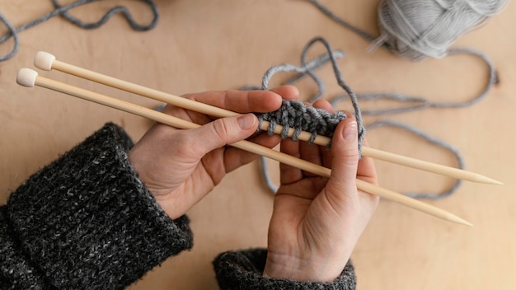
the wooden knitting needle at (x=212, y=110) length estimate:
13.4in.
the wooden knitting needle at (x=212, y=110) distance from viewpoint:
20.0in.
